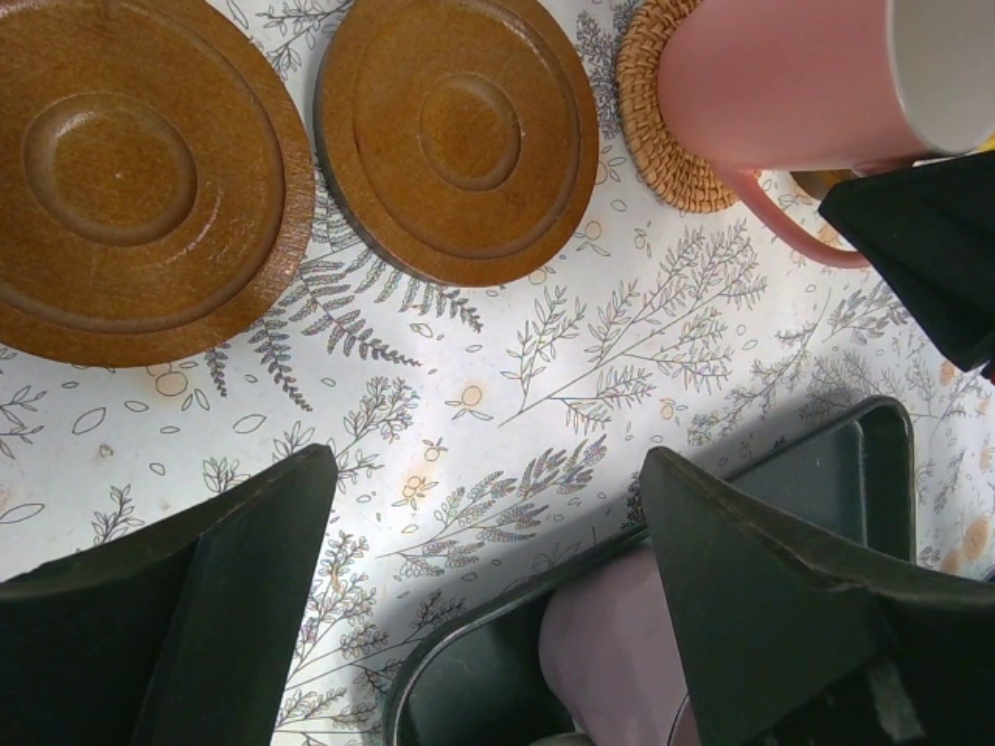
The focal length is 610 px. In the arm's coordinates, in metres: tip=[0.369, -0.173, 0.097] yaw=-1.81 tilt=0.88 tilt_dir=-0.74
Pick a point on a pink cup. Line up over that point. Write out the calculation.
Pink cup: pixel (865, 86)
Going straight down, the gripper lands at: (374, 406)
Offset right in the picture ≈ 0.114 m
Offset up in the picture ≈ 0.101 m
Picture right, in the arm's axes = (cos(yaw), sin(yaw)) = (cos(-1.81), sin(-1.81)) = (-0.237, -0.972)
Picture up, in the arm's axes = (-sin(yaw), cos(yaw)) = (0.972, -0.237)
Move = offset right × picture right + offset up × picture up = 0.114 × (-0.237, -0.972) + 0.101 × (0.972, -0.237) = (0.071, -0.135) m
New position = tip + move = (0.369, -0.173) + (0.071, -0.135) = (0.440, -0.308) m
Length of the move = √(0.071² + (-0.135)²) = 0.153 m
Lined up already (within 0.02 m)? 0.153 ≥ 0.02, so no
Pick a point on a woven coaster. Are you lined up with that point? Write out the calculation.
Woven coaster: pixel (681, 177)
Going straight down, the gripper lands at: (374, 406)
Offset right in the picture ≈ 0.139 m
Offset up in the picture ≈ 0.093 m
Picture right, in the arm's axes = (cos(yaw), sin(yaw)) = (cos(-1.81), sin(-1.81)) = (-0.237, -0.972)
Picture up, in the arm's axes = (-sin(yaw), cos(yaw)) = (0.972, -0.237)
Move = offset right × picture right + offset up × picture up = 0.139 × (-0.237, -0.972) + 0.093 × (0.972, -0.237) = (0.057, -0.157) m
New position = tip + move = (0.369, -0.173) + (0.057, -0.157) = (0.426, -0.330) m
Length of the move = √(0.057² + (-0.157)²) = 0.167 m
Lined up (within 0.02 m)? 0.167 ≥ 0.02, so no
